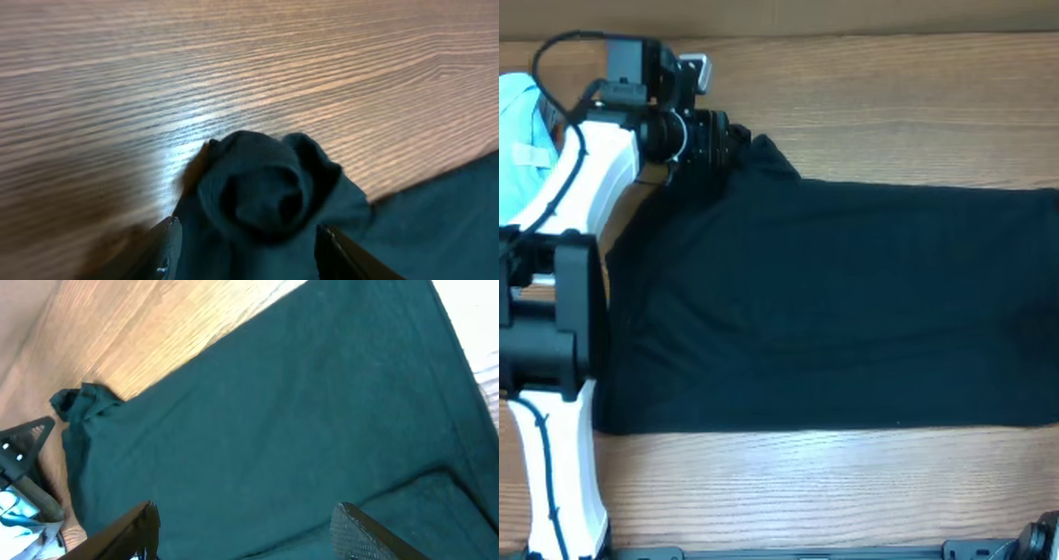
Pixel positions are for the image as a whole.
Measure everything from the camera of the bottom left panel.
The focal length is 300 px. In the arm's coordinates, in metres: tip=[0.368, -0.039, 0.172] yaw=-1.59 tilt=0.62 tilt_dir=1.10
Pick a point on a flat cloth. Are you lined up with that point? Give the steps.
Flat cloth: pixel (301, 402)
Where the gripper would land if it went straight down: (362, 420)
Offset right in the image: about -0.054 m
Offset up in the image: about 0.010 m
Image right, in the arm's axes = (cos(yaw), sin(yaw)) = (cos(-1.59), sin(-1.59)) = (-0.019, -1.000)
Image up, in the arm's axes = (-sin(yaw), cos(yaw)) = (1.000, -0.019)
Move = offset right * image right + offset up * image up = -0.054 * (-0.019, -1.000) + 0.010 * (1.000, -0.019) = (0.011, 0.054) m
Goal = tip + move = (0.368, -0.039) + (0.011, 0.054) = (0.379, 0.015) m
Length of the move = sqrt(0.011^2 + 0.054^2) = 0.055 m
Lined up (within 0.02 m)? 0.055 >= 0.02, so no
